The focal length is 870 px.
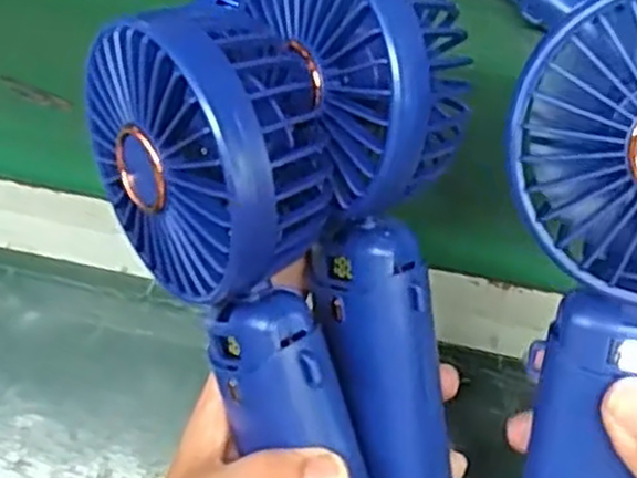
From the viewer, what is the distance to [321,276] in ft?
0.971

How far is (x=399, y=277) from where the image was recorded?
0.278 metres

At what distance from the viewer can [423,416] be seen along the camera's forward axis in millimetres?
289

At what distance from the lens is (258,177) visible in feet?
0.768

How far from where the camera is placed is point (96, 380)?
1.263ft

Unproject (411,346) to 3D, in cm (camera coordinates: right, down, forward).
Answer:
(3.1, 3.3, 28.3)

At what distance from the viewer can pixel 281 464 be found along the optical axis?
0.861 feet

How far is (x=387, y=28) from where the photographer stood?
238 mm

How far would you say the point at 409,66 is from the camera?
0.240 metres

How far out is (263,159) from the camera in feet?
0.766
